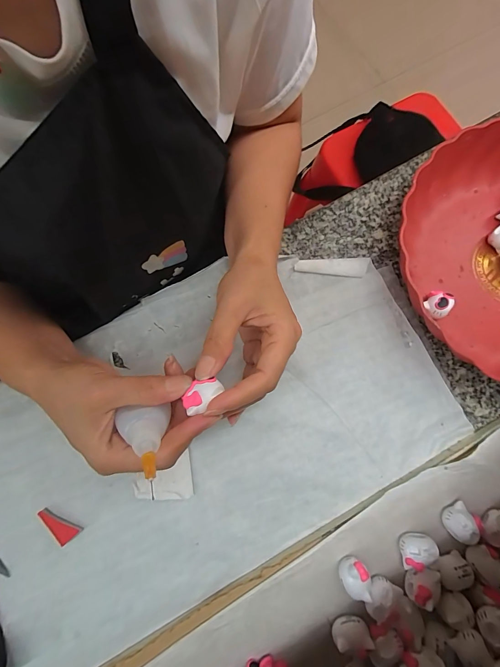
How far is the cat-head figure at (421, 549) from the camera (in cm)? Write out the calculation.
Opposite edges: (399, 551), (439, 551)
Physical size ≈ 2.9 cm
Apparent size = 439 − 399 = 40 px
Focal length ≈ 320 px
Depth = focal length × physical size / apparent size = 320 × 2.9 / 40 = 23.2 cm
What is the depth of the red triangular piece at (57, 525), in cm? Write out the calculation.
Opposite edges: (45, 507), (71, 540)
Physical size ≈ 3.3 cm
Apparent size = √((71 − 45)² + (540 − 507)²) = 42 px
Depth = focal length × physical size / apparent size = 320 × 3.3 / 42 = 25.1 cm
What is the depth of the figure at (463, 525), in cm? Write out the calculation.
Opposite edges: (444, 507), (479, 540)
Physical size ≈ 3.5 cm
Apparent size = √((479 − 444)² + (540 − 507)²) = 48 px
Depth = focal length × physical size / apparent size = 320 × 3.5 / 48 = 23.3 cm
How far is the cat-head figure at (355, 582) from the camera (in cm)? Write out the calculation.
Opposite edges: (345, 556), (368, 602)
Physical size ≈ 3.8 cm
Apparent size = √((368 − 345)² + (602 − 556)²) = 51 px
Depth = focal length × physical size / apparent size = 320 × 3.8 / 51 = 23.8 cm
